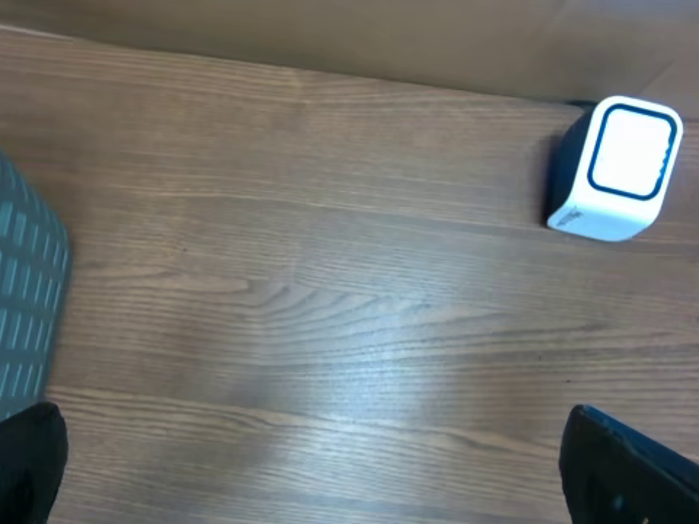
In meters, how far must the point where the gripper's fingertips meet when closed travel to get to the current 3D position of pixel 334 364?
0.378

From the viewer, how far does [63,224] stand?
0.428 m

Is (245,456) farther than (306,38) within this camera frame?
No

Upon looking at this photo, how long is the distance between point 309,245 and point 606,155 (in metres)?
0.304

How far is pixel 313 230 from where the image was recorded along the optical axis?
19.61 inches

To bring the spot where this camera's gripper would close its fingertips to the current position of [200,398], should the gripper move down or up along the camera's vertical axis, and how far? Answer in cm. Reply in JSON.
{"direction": "down", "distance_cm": 9.6}

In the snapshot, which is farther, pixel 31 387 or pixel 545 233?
pixel 545 233

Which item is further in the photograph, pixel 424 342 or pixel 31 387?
pixel 424 342

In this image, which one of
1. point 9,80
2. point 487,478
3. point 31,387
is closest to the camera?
point 31,387

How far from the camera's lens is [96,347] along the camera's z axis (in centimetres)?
43.9

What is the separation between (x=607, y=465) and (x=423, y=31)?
49.0cm

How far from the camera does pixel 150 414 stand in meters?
0.431

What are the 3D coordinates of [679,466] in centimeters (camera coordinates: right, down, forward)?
(4.7, 2.9, 7.1)

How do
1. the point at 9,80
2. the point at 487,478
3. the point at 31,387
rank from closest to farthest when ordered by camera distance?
the point at 31,387, the point at 487,478, the point at 9,80

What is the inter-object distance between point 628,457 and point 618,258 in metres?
0.524

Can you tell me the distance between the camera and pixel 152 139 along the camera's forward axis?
0.500 metres

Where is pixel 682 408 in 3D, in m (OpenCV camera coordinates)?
(0.334, 0.148, 0.504)

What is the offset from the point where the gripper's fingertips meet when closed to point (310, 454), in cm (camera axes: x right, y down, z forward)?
(-2.8, 14.8, 34.8)

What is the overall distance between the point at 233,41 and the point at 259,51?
3.1cm

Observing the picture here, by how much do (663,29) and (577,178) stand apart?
0.511 ft

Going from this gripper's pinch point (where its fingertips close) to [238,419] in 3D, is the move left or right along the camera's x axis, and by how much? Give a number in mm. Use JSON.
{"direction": "left", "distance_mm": 97}

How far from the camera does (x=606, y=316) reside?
0.518 meters

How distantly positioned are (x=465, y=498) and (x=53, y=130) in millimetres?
567

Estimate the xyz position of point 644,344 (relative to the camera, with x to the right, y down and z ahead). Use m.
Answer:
(0.305, 0.086, 0.515)

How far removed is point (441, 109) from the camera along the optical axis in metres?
0.555

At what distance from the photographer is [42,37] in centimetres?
51.3

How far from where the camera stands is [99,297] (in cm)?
45.0
